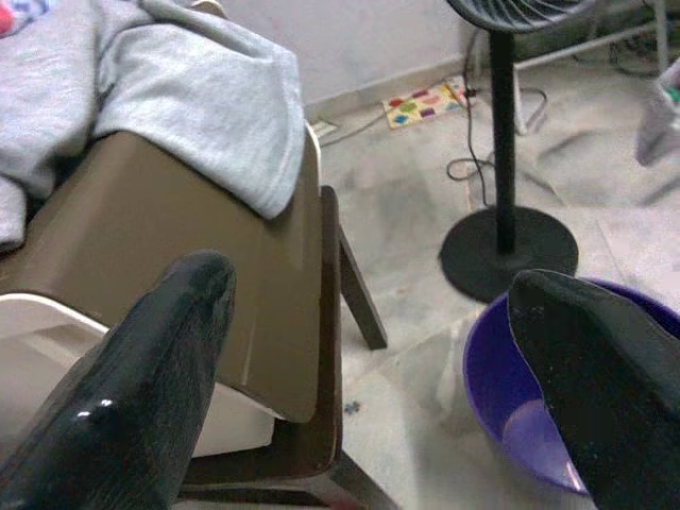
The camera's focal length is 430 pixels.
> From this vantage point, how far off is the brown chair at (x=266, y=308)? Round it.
29 centimeters
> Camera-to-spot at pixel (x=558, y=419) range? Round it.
8 centimeters
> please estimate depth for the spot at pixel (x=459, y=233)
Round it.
103 centimeters
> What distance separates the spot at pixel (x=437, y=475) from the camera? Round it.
74 centimeters
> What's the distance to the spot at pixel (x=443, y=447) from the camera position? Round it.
77 centimeters
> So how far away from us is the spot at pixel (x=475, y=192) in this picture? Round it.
113 centimeters
